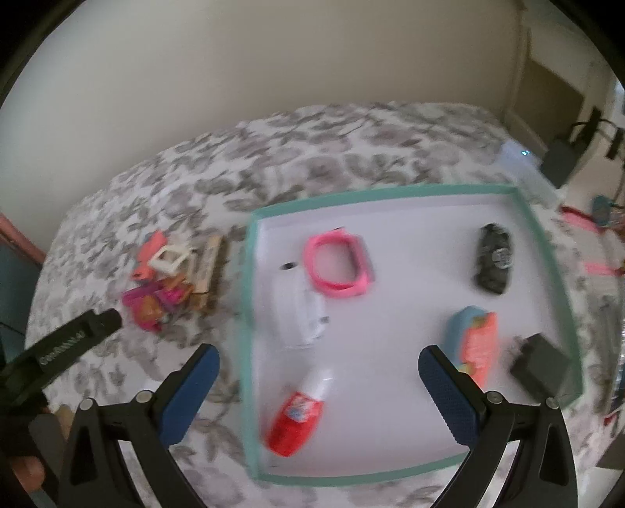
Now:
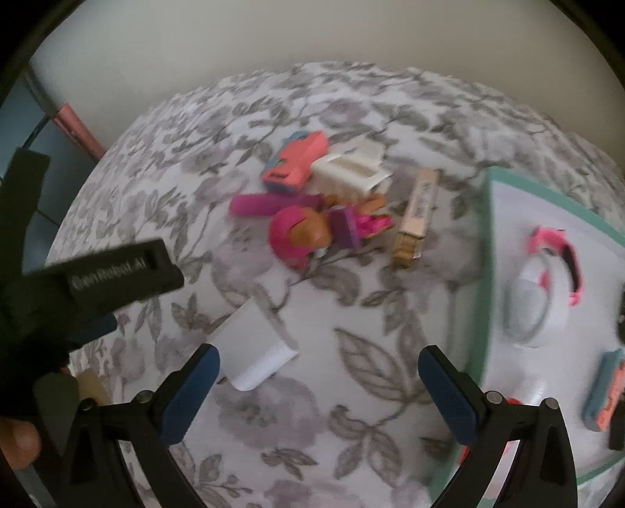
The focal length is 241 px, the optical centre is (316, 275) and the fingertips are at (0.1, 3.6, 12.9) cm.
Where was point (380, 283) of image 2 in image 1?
[198, 328]
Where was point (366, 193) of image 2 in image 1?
[171, 274]
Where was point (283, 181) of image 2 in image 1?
[139, 278]
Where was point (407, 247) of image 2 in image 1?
[198, 302]
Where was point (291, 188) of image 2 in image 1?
[146, 281]
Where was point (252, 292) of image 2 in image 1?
[142, 353]
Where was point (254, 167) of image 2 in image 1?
[132, 267]
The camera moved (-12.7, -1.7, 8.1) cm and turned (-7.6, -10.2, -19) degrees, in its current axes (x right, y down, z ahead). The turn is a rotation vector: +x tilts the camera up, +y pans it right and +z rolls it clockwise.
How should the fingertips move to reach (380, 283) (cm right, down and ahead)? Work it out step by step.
Match in image 1: (198, 328)
Lens distortion: too large to triangulate
Depth by eye ≈ 15.4 cm
Right of the camera = (x − centre x) × depth / focal length = (380 − 316) × 15.4 / 241 = 4.1 cm
Down from the camera = (y − centre y) × depth / focal length = (283 − 275) × 15.4 / 241 = 0.5 cm
From the fingertips = (right, down, depth) − fingertips = (4.1, 0.5, 15.4) − (0.1, 3.6, 12.9) = (4.0, -3.1, 2.5) cm
Between the fingers? no
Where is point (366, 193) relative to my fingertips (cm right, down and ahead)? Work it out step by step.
Match in image 1: (171, 274)
Lens distortion: too large to triangulate
Depth by eye ≈ 14.8 cm
Right of the camera ≈ 3.2 cm
Down from the camera ≈ -5.3 cm
From the fingertips = (right, down, depth) − fingertips = (3.2, -5.3, 14.8) − (0.1, 3.6, 12.9) = (3.1, -8.9, 1.9) cm
Between the fingers? no
